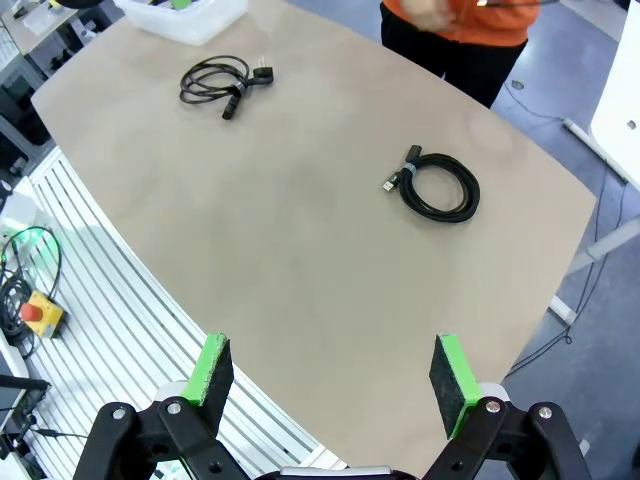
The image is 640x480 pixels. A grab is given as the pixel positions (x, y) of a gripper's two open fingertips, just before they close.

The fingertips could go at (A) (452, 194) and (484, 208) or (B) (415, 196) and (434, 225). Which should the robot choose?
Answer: A

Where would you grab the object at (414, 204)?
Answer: [[397, 165], [420, 179]]

